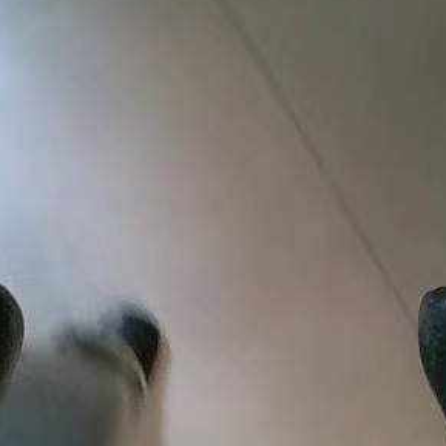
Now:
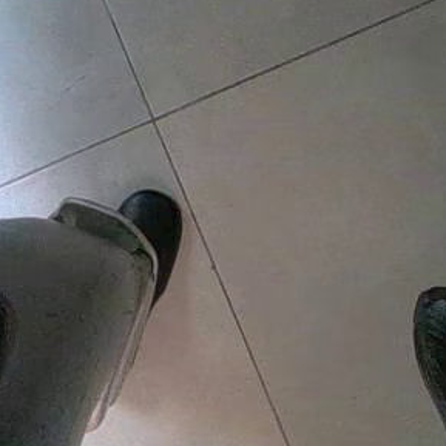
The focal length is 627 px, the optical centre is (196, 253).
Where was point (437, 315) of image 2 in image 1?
on the gripper
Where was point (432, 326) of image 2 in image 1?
on the gripper
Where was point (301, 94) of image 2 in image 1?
out of view
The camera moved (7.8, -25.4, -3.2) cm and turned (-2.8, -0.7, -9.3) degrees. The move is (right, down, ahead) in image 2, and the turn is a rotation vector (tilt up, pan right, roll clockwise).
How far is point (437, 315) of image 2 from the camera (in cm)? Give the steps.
In image 1: it moves with the camera, so can't triangulate
Depth ~ 9.2 cm
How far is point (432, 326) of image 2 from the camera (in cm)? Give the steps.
In image 1: it moves with the camera, so can't triangulate
Depth ~ 9.4 cm
